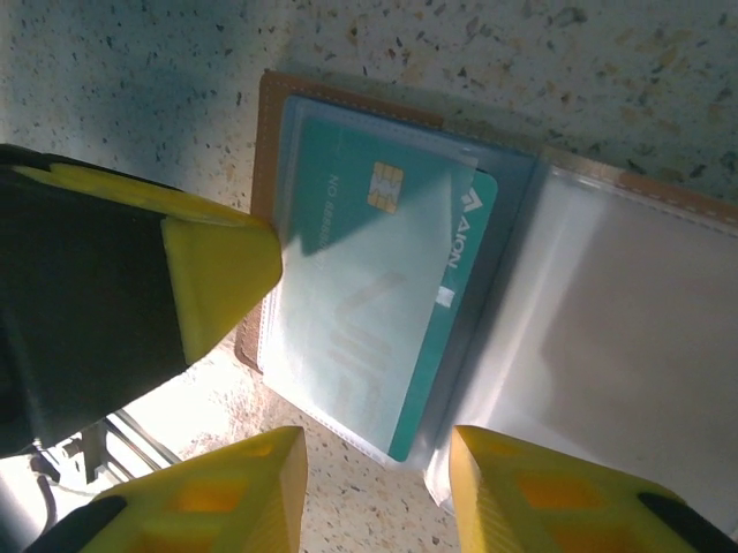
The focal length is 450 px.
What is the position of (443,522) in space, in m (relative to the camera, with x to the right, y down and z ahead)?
(0.024, 0.080, 0.148)

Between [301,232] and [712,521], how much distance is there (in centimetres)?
11.6

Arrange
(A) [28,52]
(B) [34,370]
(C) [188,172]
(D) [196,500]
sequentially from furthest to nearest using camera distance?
(A) [28,52], (C) [188,172], (B) [34,370], (D) [196,500]

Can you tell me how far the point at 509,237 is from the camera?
9.8 cm

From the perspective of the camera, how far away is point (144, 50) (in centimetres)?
16.4

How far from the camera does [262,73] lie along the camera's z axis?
0.137m

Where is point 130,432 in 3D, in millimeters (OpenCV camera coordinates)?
(-140, 89, 262)

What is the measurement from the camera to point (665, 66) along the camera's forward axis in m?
0.085

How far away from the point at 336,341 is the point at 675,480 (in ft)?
0.286

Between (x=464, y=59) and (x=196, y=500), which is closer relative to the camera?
(x=196, y=500)

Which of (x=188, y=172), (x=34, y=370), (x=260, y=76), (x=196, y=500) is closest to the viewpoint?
(x=196, y=500)

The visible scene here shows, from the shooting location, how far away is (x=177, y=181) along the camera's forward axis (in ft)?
0.571

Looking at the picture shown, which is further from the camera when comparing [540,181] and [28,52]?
[28,52]

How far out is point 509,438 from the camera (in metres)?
0.082

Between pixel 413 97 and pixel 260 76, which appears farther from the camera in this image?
pixel 260 76

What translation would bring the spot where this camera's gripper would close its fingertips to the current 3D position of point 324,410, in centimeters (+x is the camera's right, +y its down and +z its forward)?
(-1.6, 0.6, 4.9)

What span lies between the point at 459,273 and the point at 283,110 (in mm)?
67

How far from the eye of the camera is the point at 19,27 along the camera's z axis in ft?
0.672

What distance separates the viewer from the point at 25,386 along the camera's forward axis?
9.2cm

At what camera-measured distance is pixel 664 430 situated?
0.093m

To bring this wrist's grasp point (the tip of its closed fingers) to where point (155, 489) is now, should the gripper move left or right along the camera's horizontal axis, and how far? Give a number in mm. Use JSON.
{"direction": "left", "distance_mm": 33}

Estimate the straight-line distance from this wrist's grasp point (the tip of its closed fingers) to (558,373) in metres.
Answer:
0.043

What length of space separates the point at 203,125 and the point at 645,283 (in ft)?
0.471

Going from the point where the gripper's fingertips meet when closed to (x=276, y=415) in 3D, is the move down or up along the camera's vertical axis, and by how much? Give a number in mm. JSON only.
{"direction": "down", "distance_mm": 19}

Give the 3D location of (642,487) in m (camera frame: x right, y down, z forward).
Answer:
(0.039, 0.030, 0.064)

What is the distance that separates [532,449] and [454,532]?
3.49 inches
